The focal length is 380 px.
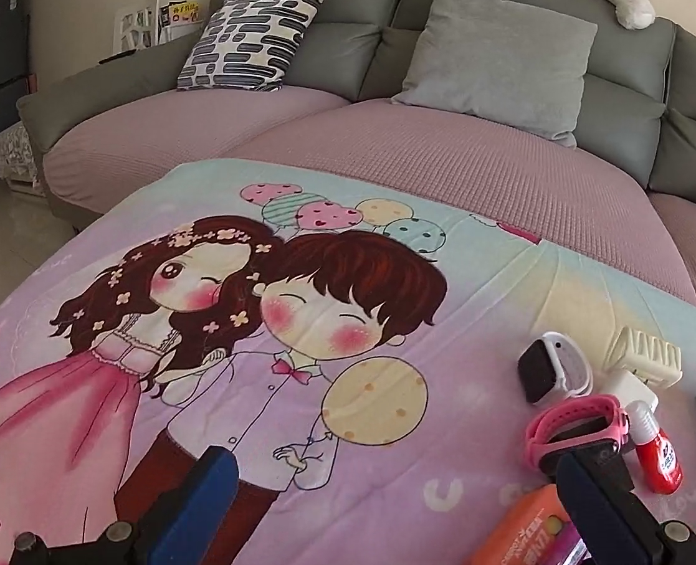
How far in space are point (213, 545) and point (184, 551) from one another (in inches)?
4.23

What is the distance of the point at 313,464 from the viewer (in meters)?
0.187

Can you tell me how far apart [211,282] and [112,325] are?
3.49 inches

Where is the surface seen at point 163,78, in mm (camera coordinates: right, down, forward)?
(-634, -709, 1057)

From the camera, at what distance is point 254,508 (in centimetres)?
16.6

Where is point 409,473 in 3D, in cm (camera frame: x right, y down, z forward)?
(3.1, 10.1, 18.4)

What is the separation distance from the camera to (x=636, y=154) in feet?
2.305

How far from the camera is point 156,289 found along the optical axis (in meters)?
0.285

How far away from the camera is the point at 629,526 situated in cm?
5.4

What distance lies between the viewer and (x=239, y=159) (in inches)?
20.52

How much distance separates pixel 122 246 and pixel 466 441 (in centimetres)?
34.4

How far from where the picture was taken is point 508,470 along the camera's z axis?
183 millimetres

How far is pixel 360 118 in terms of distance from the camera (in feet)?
2.184

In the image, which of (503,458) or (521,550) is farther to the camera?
(503,458)

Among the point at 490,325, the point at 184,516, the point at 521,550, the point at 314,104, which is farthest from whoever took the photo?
the point at 314,104

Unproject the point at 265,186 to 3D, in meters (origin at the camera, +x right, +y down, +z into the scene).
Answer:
(-0.094, -0.110, 0.419)

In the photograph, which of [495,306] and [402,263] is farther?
[402,263]

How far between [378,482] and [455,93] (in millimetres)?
762

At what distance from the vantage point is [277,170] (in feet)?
1.533

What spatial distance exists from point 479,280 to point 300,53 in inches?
37.53

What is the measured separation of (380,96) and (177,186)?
70.5 centimetres

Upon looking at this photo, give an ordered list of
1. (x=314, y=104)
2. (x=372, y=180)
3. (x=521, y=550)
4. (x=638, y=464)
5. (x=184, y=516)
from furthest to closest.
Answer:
(x=314, y=104) → (x=372, y=180) → (x=638, y=464) → (x=521, y=550) → (x=184, y=516)

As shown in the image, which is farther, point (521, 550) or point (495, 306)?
point (495, 306)
